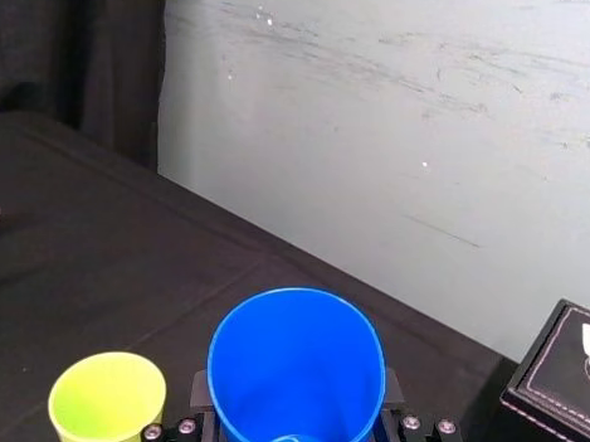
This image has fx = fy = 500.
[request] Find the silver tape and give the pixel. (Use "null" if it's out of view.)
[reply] null
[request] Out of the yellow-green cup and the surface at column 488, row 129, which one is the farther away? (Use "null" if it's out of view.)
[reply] the surface at column 488, row 129
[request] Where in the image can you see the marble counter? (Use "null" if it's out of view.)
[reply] null
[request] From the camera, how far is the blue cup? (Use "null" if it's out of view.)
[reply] approximately 19.6 cm
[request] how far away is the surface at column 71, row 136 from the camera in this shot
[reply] approximately 76.4 cm
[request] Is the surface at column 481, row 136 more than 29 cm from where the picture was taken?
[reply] yes
